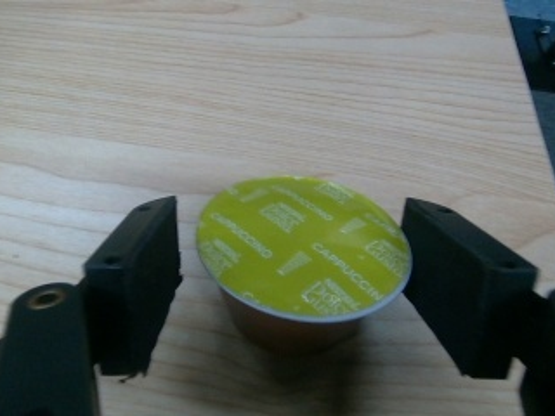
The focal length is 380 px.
Does the yellow lid surpass 20 mm in width? Return a boolean.
Answer: true
Checking: how far is the yellow lid from my camera right now?
Answer: The yellow lid sits about 79 mm away.
